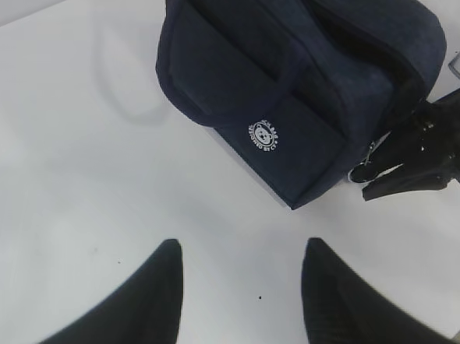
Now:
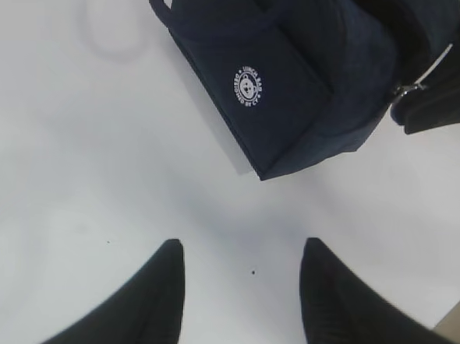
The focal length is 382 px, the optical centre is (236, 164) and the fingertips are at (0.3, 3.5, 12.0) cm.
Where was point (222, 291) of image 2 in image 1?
[227, 312]
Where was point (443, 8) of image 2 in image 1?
[431, 46]
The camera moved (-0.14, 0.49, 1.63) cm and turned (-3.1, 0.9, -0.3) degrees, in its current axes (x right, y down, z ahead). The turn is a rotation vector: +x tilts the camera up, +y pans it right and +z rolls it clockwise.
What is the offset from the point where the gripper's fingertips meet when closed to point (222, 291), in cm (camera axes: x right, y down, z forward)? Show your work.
Same point in image 1: (227, 312)
Lens distortion: small
With the camera's turn undone = (227, 312) rotated by (3.1, -0.9, 0.3) degrees = (221, 289)
Shift in y = 289 - 291 = -2 px, too small to triangulate
Estimated depth ≈ 34.0 cm
Right of the camera = (x - centre x) * depth / focal length = (222 - 236) * 34.0 / 382 = -1.2 cm
Down from the camera = (y - centre y) * depth / focal length = (291 - 164) * 34.0 / 382 = 11.3 cm
From the fingertips = (right, down, depth) - fingertips = (-1.2, 11.3, 34.0) - (0.3, 3.5, 12.0) = (-1.5, 7.8, 22.0) cm
Between the fingers? no
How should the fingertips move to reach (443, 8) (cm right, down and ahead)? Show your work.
Same point in image 1: (431, 46)
Lens distortion: small
With the camera's turn undone = (431, 46) rotated by (3.1, -0.9, 0.3) degrees = (428, 25)
Shift in y = 25 - 8 = 17 px
Pixels from centre = 25 - 164 = -139 px
Depth = (focal length * move down - pixels from centre * move ahead) / shift = (382 * 0.49 - (-139) * 1.63) / 17 = (187.18 - (-226.57)) / 17 = 413.75 / 17 = 24.3 cm
Right of the camera ≈ 12.9 cm
Down from the camera ≈ -9.9 cm
From the fingertips = (right, down, depth) - fingertips = (12.9, -9.9, 24.3) - (0.3, 3.5, 12.0) = (12.6, -13.4, 12.3) cm
Between the fingers? no
